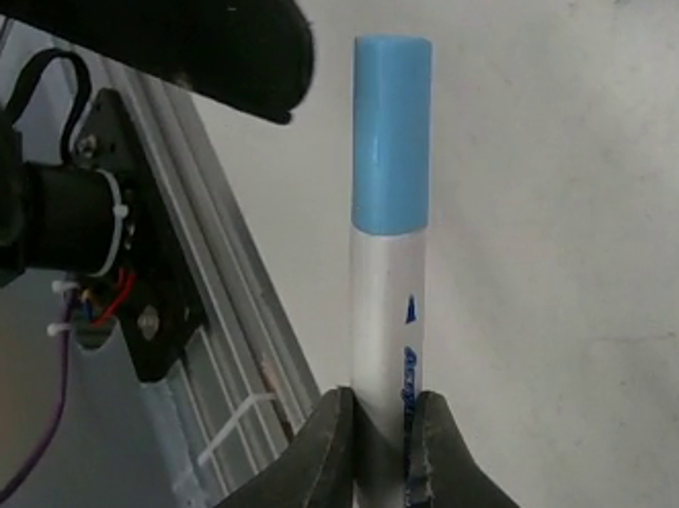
[INFO] the surface at (x=600, y=361)/the surface at (x=487, y=490) closer to camera: The surface at (x=487, y=490)
[INFO] farther from viewpoint the surface at (x=663, y=363) vs the surface at (x=489, y=144): The surface at (x=489, y=144)
[INFO] the surface at (x=321, y=201) vs the surface at (x=563, y=41) farther: The surface at (x=321, y=201)
